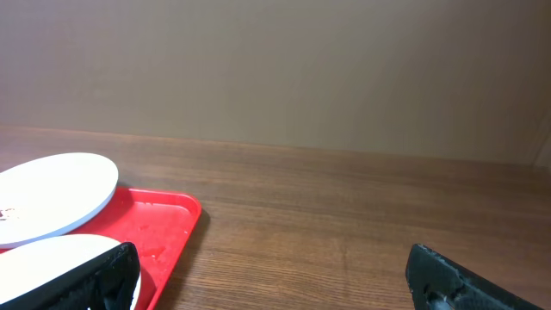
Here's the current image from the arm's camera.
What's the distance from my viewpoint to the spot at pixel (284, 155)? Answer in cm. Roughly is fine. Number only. 59
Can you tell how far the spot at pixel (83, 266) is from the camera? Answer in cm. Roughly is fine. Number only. 7
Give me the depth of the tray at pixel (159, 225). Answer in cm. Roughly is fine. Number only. 37
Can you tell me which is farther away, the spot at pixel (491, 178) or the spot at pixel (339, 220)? spot at pixel (491, 178)
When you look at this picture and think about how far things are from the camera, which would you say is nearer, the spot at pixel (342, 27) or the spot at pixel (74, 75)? spot at pixel (342, 27)
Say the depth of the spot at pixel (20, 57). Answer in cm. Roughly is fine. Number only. 61
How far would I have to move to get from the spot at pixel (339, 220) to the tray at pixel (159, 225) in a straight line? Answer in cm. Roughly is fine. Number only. 25
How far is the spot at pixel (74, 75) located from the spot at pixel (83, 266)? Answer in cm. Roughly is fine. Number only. 70
